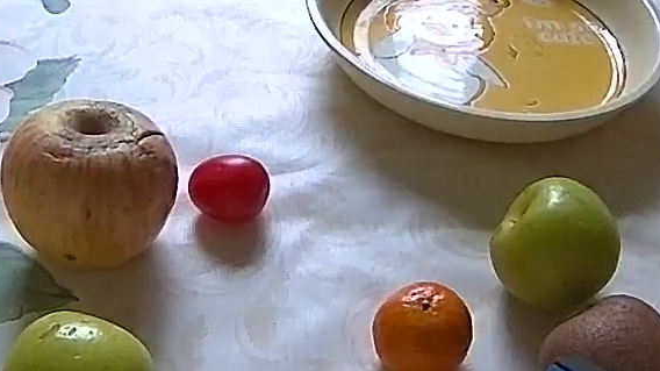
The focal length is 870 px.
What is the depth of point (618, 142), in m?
0.406
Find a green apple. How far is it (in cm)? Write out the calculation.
Location: (556, 242)
Endpoints: (521, 300), (593, 192)
Size in pixels = sqrt((593 - 521)^2 + (300 - 192)^2) = 130 px
Physical size ≈ 5.0 cm
Distance from the camera = focal length * physical size / size in pixels = 870 * 5.0 / 130 = 33.5 cm
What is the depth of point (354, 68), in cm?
39.6
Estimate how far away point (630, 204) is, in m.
0.375
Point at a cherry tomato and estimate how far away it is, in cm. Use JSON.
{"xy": [227, 190], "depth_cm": 35.8}
